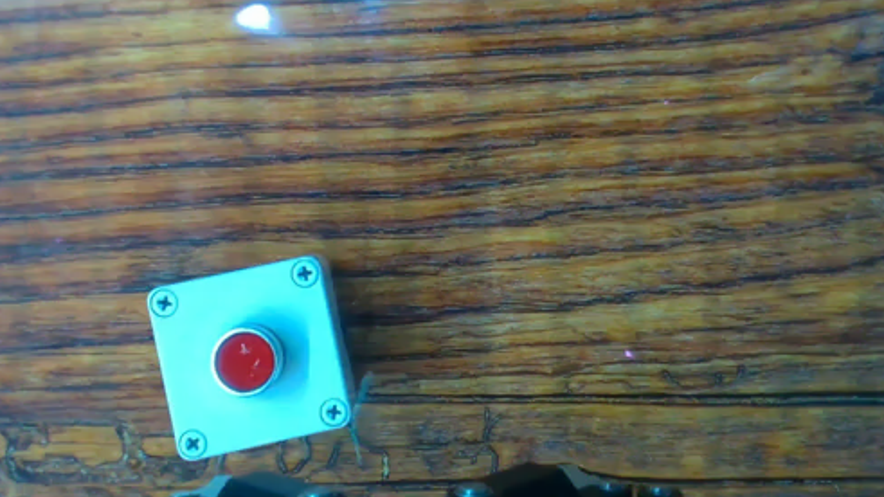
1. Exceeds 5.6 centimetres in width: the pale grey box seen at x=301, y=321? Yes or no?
Yes
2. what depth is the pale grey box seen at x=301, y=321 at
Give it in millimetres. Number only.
329
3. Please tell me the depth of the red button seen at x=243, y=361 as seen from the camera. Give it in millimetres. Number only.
315
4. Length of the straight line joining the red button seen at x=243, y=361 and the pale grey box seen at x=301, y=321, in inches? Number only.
1.1
